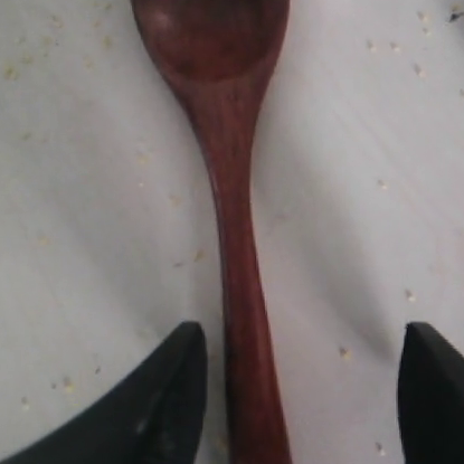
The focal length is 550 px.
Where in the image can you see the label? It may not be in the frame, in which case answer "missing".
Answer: missing
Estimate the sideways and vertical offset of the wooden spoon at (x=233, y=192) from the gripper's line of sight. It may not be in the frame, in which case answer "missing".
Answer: 1.8 centimetres to the left; 2.9 centimetres up
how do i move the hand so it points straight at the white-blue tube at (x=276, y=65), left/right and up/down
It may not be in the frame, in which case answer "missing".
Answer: missing
